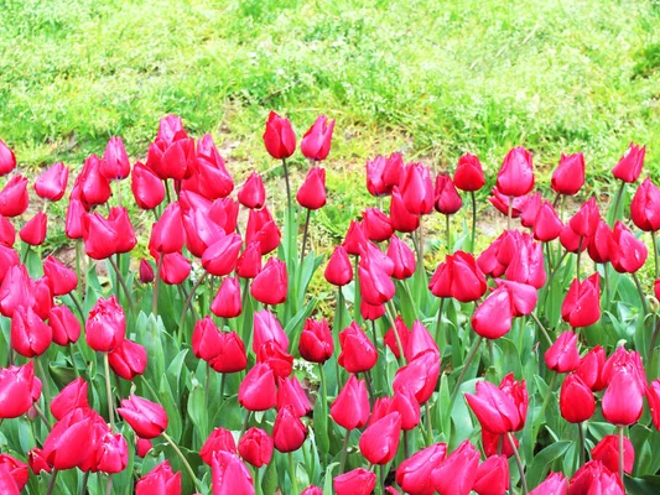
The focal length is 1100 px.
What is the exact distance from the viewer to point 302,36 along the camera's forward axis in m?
5.27

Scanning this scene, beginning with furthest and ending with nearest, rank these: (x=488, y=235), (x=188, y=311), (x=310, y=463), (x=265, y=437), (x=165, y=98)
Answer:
(x=165, y=98) → (x=488, y=235) → (x=188, y=311) → (x=310, y=463) → (x=265, y=437)

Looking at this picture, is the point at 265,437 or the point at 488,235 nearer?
the point at 265,437

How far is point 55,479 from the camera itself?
2.07 metres

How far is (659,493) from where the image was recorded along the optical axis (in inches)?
91.2

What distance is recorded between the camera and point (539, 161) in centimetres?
440

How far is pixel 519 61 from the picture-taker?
5046 mm

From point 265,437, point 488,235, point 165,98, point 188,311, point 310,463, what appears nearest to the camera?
point 265,437

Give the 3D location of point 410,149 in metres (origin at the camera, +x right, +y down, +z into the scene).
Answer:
(0.33, -0.40, 4.46)

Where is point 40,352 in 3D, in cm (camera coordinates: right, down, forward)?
(-58, 21, 220)

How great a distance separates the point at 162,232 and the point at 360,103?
7.68 feet

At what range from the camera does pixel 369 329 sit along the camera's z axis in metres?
2.93

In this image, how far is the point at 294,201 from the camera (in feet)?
13.4

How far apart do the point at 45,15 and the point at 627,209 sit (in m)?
3.14

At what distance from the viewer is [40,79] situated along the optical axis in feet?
16.7

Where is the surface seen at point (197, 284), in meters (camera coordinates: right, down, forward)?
(-0.30, 0.08, 2.53)

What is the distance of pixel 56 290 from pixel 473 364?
997mm

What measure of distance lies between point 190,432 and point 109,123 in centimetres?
240

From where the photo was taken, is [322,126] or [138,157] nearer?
[322,126]

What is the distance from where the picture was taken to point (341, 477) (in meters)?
1.86

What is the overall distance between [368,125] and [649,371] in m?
2.27

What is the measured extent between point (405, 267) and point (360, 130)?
2.22 meters
